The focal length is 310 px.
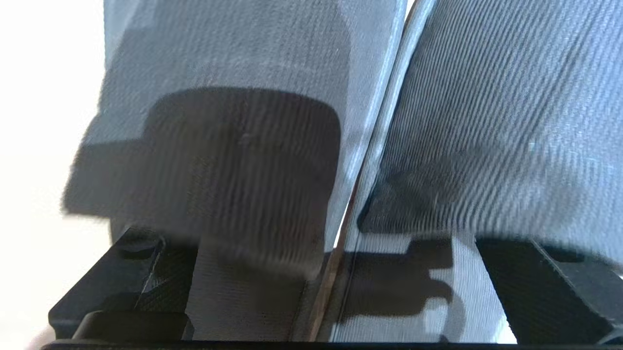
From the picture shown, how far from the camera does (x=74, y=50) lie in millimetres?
107

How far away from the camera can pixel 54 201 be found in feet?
0.381

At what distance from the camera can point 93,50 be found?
0.352ft

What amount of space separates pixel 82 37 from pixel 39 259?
0.278ft

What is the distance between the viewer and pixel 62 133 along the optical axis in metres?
0.111

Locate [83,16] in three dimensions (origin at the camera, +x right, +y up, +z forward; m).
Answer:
(-0.078, 0.054, 0.105)

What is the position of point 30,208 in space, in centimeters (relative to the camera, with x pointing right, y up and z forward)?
(-10.5, -1.2, 11.5)

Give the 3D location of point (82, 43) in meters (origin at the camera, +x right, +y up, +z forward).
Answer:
(-0.079, 0.045, 0.107)

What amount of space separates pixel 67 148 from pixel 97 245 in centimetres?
3.8

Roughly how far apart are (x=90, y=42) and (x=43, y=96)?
0.025m

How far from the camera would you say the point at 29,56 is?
106 mm

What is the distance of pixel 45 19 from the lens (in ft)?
0.342

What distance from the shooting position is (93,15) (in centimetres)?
10.5

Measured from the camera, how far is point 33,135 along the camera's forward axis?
111mm

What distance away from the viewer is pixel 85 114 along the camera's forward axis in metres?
0.113

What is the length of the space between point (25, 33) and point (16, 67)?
0.47 inches
